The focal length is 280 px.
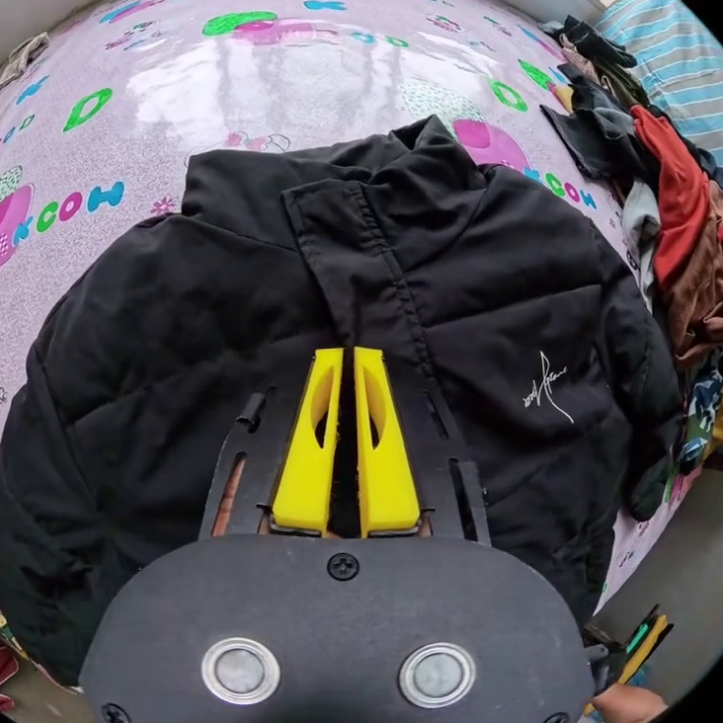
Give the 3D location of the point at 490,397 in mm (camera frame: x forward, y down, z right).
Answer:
(171, 23, 84)

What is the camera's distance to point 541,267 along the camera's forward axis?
0.179 metres

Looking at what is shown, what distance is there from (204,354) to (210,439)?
4.8cm

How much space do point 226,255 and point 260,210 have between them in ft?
0.119

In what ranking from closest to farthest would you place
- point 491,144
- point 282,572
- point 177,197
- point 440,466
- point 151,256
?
point 282,572, point 440,466, point 151,256, point 177,197, point 491,144

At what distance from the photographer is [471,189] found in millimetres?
181

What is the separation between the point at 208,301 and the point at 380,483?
127 millimetres

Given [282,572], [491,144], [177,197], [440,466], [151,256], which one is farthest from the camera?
[491,144]

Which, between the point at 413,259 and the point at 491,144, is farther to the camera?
the point at 491,144

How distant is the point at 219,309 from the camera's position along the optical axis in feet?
0.449

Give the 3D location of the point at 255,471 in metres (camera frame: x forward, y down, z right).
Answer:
(0.070, 0.031, -0.029)

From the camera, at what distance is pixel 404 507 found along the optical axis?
65 millimetres

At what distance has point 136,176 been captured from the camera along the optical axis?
16.1 cm

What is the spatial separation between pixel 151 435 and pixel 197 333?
0.067 metres

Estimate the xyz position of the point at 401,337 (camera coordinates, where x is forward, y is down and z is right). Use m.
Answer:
(0.159, -0.014, 0.023)

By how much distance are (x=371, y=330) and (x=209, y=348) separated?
0.091 metres

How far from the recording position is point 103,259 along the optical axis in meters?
0.123

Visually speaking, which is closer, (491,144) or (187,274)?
(187,274)

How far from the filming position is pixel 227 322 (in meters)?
0.139

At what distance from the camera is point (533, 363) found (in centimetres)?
18.1

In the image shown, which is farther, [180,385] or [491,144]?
[491,144]

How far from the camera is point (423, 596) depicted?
4.3 cm

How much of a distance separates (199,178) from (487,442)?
0.878 feet
